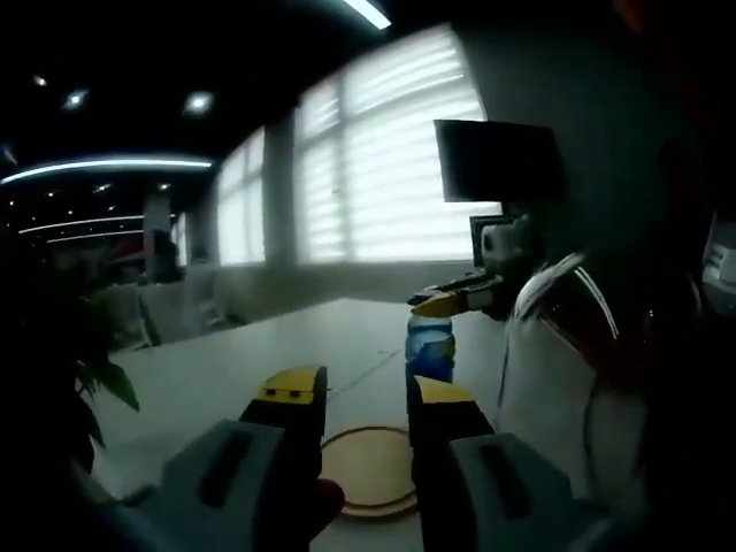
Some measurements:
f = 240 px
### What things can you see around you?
I can see a white table, a round board, a blue bottle-like object, another gripper, bright windows, a dark screen-like panel, a plant and ceiling lights.

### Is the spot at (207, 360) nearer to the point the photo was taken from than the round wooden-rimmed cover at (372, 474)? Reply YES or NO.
NO

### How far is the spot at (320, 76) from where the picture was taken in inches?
69.2 inches

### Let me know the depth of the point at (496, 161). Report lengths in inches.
34.1 inches

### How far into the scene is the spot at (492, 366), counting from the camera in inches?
19.2 inches

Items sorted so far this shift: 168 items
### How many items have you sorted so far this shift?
168 items

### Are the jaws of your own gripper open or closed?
The jaws are open, with a gap between them.

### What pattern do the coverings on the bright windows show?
Horizontal stripes

